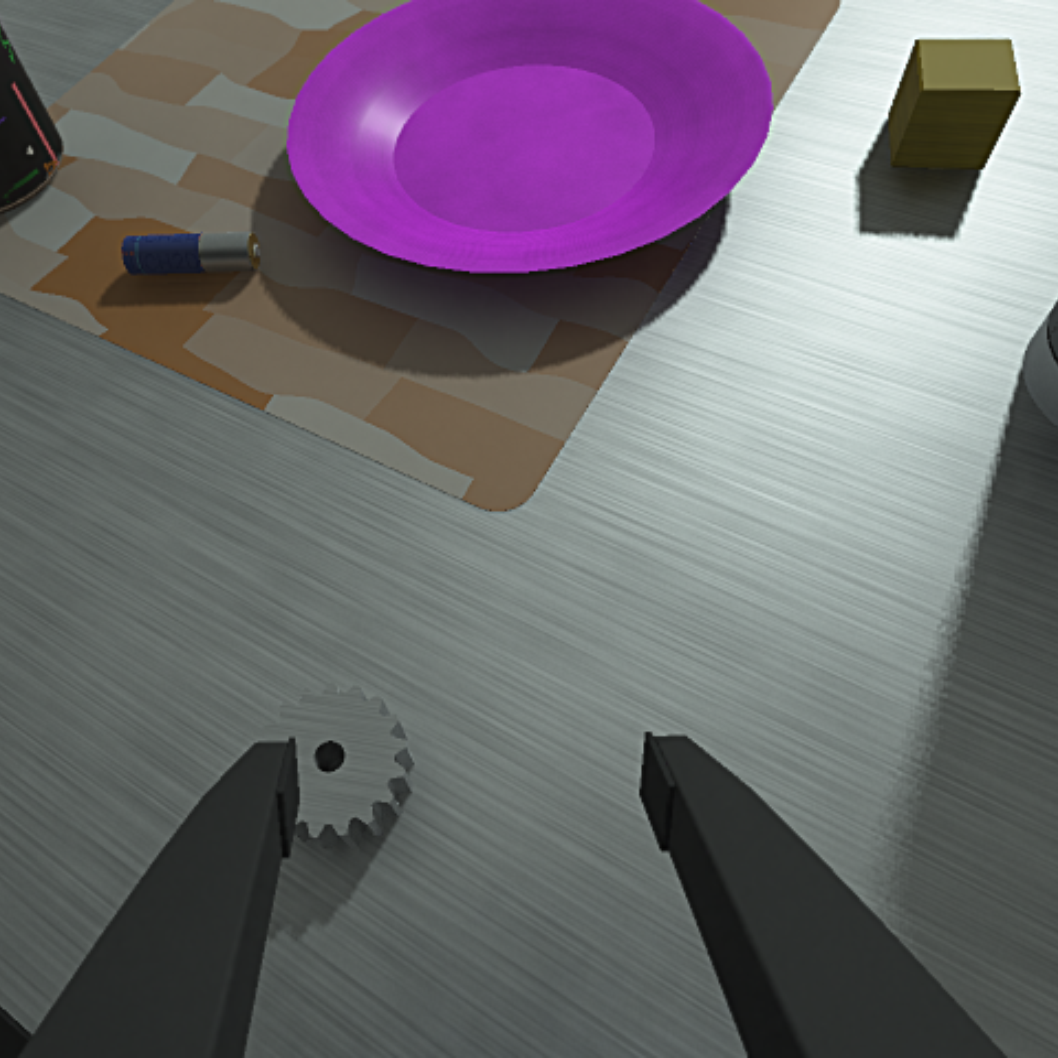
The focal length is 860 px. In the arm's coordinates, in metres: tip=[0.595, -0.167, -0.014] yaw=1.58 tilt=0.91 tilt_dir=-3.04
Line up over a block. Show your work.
Block: at (953, 102)
Going straight down, the gripper lands at: (485, 821)
Gap right in the image ≈ 0.172 m
Gap up in the image ≈ 0.220 m
Image right, in the arm's axes = (cos(yaw), sin(yaw)) = (cos(1.58), sin(1.58)) = (-0.009, 1.000)
Image up, in the arm's axes = (-sin(yaw), cos(yaw)) = (-1.000, -0.009)
Move = gap right × image right + gap up × image up = 0.172 × (-0.009, 1.000) + 0.220 × (-1.000, -0.009) = (-0.222, 0.170) m
Goal = tip + move = (0.595, -0.167) + (-0.222, 0.170) = (0.373, 0.003) m
Distance to move = √((-0.222)² + 0.170²) = 0.280 m
Lined up to begin with (within 0.02 m)? 0.280 ≥ 0.02, so no
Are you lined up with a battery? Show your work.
Battery: at (190, 252)
Going straight down, the gripper lands at: (485, 821)
Gap right in the image ≈ -0.097 m
Gap up in the image ≈ 0.207 m
Image right, in the arm's axes = (cos(yaw), sin(yaw)) = (cos(1.58), sin(1.58)) = (-0.009, 1.000)
Image up, in the arm's axes = (-sin(yaw), cos(yaw)) = (-1.000, -0.009)
Move = gap right × image right + gap up × image up = -0.097 × (-0.009, 1.000) + 0.207 × (-1.000, -0.009) = (-0.206, -0.099) m
Goal = tip + move = (0.595, -0.167) + (-0.206, -0.099) = (0.389, -0.266) m
Distance to move = √((-0.206)² + (-0.099)²) = 0.229 m
Lined up (within 0.02 m)? 0.229 ≥ 0.02, so no
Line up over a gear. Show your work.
Gear: at (362, 770)
Going straight down, the gripper lands at: (485, 821)
Gap right in the image ≈ -0.029 m
Gap up in the image ≈ 0.010 m
Image right, in the arm's axes = (cos(yaw), sin(yaw)) = (cos(1.58), sin(1.58)) = (-0.009, 1.000)
Image up, in the arm's axes = (-sin(yaw), cos(yaw)) = (-1.000, -0.009)
Move = gap right × image right + gap up × image up = -0.029 × (-0.009, 1.000) + 0.010 × (-1.000, -0.009) = (-0.010, -0.029) m
Goal = tip + move = (0.595, -0.167) + (-0.010, -0.029) = (0.585, -0.196) m
Distance to move = √((-0.010)² + (-0.029)²) = 0.031 m
Lined up to begin with (within 0.02 m)? 0.031 ≥ 0.02, so no
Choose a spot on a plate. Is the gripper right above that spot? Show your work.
Plate: at (527, 128)
Going straight down, the gripper lands at: (485, 821)
Gap right in the image ≈ 0.032 m
Gap up in the image ≈ 0.267 m
Image right, in the arm's axes = (cos(yaw), sin(yaw)) = (cos(1.58), sin(1.58)) = (-0.009, 1.000)
Image up, in the arm's axes = (-sin(yaw), cos(yaw)) = (-1.000, -0.009)
Move = gap right × image right + gap up × image up = 0.032 × (-0.009, 1.000) + 0.267 × (-1.000, -0.009) = (-0.267, 0.030) m
Goal = tip + move = (0.595, -0.167) + (-0.267, 0.030) = (0.328, -0.137) m
Distance to move = √((-0.267)² + 0.030²) = 0.269 m
Lined up (within 0.02 m)? 0.269 ≥ 0.02, so no
